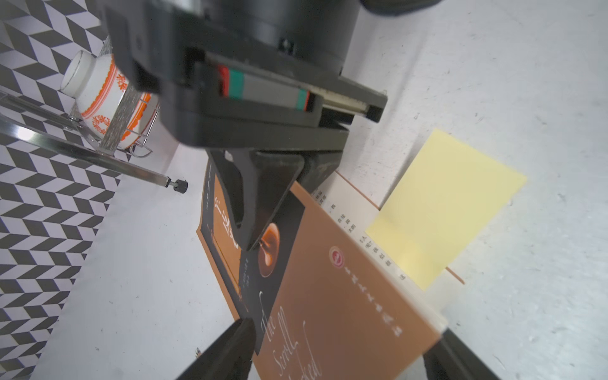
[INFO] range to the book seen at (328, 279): 9.3 cm.
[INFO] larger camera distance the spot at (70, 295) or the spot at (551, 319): The spot at (70, 295).
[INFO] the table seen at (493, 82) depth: 13.9 cm.
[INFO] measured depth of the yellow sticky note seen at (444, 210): 13.4 cm.
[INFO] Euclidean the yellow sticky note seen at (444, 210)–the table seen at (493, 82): 8.6 cm.
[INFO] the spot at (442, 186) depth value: 13.6 cm.
